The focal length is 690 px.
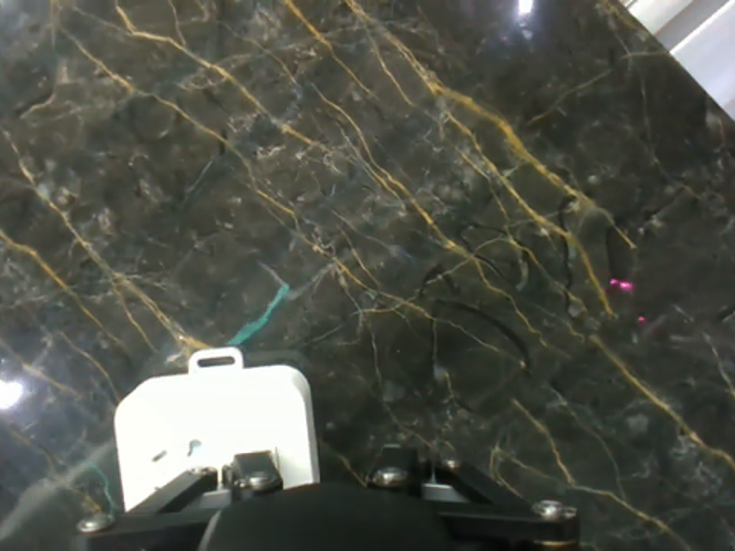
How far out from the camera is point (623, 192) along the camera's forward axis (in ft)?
0.901

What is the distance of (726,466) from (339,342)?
0.530 feet

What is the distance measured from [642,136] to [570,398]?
106 mm

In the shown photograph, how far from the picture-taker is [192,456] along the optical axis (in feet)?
0.837

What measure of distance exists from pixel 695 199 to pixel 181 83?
0.676ft

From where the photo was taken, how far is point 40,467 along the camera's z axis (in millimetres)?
284

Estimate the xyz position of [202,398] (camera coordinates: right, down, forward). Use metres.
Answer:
(-0.061, 0.046, 0.254)

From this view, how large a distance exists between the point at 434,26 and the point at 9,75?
0.169 metres

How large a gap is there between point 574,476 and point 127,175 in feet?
0.711

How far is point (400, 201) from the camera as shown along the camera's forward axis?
27.5 cm

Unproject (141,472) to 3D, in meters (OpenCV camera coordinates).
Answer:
(-0.084, 0.073, 0.255)

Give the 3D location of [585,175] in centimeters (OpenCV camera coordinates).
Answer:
(8.5, -3.9, 27.4)

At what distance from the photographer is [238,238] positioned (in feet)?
0.906

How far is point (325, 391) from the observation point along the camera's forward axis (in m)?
0.282

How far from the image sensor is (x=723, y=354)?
28.0 cm

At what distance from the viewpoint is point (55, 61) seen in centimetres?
27.0

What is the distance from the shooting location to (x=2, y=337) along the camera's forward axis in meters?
0.279

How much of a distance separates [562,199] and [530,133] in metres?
0.029
